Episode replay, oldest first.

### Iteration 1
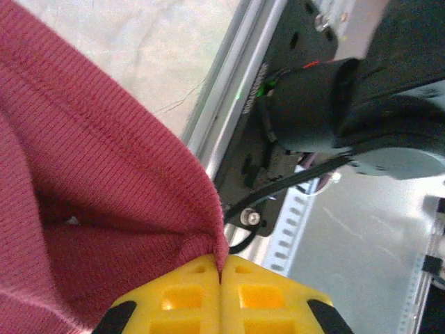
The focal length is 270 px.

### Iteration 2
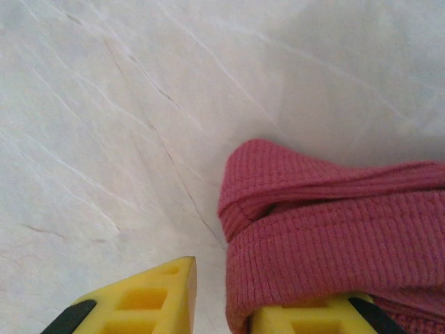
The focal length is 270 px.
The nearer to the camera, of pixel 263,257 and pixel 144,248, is pixel 263,257.
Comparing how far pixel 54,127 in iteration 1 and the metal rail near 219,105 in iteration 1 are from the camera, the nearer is pixel 54,127 in iteration 1.
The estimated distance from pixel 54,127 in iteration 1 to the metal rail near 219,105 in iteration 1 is 11.7 cm.
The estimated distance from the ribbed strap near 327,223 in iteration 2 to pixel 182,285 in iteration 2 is 3.9 cm.
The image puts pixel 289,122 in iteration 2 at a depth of 8.0 cm.
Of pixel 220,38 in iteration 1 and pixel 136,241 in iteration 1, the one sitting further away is pixel 220,38 in iteration 1.
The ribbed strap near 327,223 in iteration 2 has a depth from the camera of 6.4 cm.
